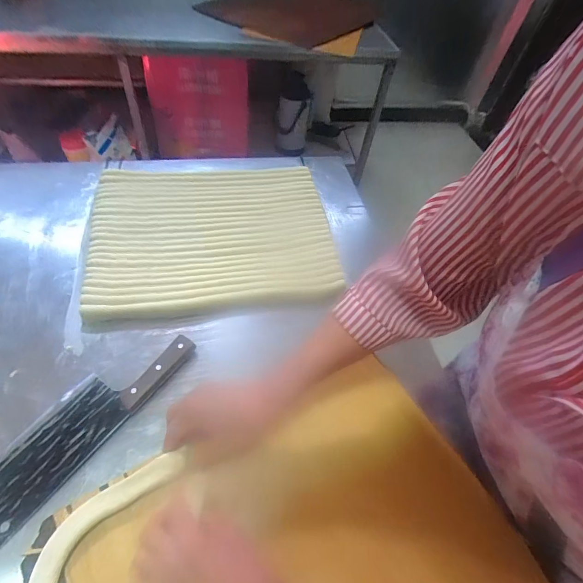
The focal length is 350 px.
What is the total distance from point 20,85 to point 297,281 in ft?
5.972

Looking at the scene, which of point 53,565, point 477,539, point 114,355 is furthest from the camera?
point 114,355

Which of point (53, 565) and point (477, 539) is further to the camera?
point (477, 539)

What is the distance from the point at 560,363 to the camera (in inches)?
8.59

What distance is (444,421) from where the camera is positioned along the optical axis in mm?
513

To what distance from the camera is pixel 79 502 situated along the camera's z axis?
1.249 ft

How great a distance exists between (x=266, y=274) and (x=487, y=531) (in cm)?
44.0

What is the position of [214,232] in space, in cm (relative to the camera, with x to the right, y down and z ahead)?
(-13.9, -10.7, 63.4)

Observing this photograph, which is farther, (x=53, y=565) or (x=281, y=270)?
(x=281, y=270)

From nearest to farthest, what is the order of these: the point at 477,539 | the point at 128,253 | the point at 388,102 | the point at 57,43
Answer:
the point at 477,539
the point at 128,253
the point at 57,43
the point at 388,102

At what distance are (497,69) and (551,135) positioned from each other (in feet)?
8.369

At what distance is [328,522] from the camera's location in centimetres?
40.4

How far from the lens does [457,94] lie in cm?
216.3

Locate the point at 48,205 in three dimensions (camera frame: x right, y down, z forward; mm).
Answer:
(-458, -163, 663)

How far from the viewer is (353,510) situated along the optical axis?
413 mm

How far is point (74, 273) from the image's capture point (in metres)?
0.559

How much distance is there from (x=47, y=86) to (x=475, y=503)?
201.5cm

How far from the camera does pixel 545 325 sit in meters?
0.237

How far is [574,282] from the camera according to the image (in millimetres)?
216

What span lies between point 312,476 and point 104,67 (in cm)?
153.9

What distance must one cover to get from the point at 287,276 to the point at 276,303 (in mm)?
52

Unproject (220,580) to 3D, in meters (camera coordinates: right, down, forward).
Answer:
(-0.060, 0.245, 0.299)
